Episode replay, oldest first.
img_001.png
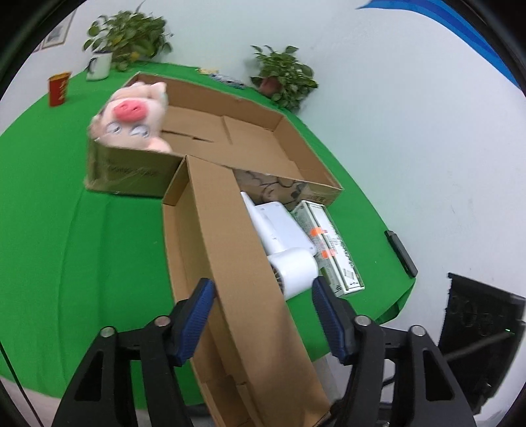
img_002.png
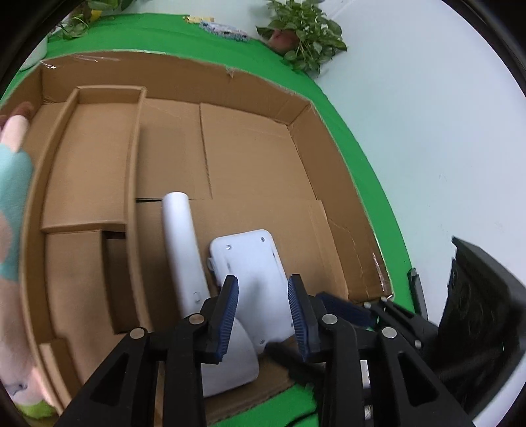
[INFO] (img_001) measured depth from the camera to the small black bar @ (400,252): 0.52 m
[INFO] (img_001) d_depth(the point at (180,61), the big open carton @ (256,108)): 0.32 m
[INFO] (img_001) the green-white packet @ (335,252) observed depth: 0.30 m
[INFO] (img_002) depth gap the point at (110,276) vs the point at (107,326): 0.03 m
